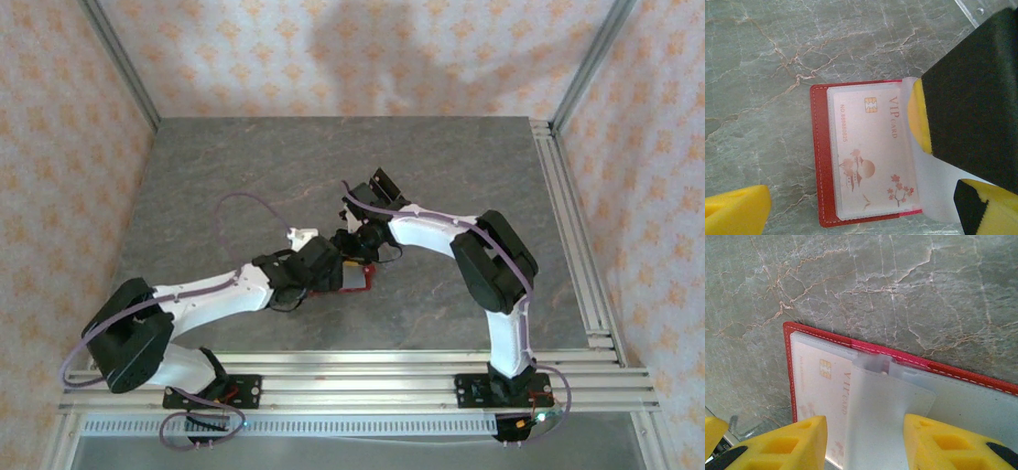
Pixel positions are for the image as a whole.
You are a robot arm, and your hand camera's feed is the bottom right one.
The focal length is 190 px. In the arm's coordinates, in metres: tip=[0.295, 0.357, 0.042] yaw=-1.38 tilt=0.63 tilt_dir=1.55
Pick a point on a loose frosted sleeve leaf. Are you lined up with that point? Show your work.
Loose frosted sleeve leaf: at (886, 421)
Going straight down, the gripper lands at: (877, 410)
Error right in the picture: about 0.004 m
Error up in the picture: about -0.005 m
Picture right, in the arm's axes = (cos(yaw), sin(yaw)) = (cos(-1.38), sin(-1.38)) = (0.190, -0.982)
Picture up, in the arm's axes = (-sin(yaw), cos(yaw)) = (0.982, 0.190)
Move = error right * picture right + error up * picture up = 0.004 * (0.190, -0.982) + (-0.005) * (0.982, 0.190) = (-0.004, -0.005) m
New position = tip + move = (0.295, 0.357) + (-0.004, -0.005) = (0.291, 0.352) m
Distance to move = sqrt((-0.004)^2 + (-0.005)^2) = 0.006 m
Lined up (within 0.02 m)? 0.006 < 0.02, so yes
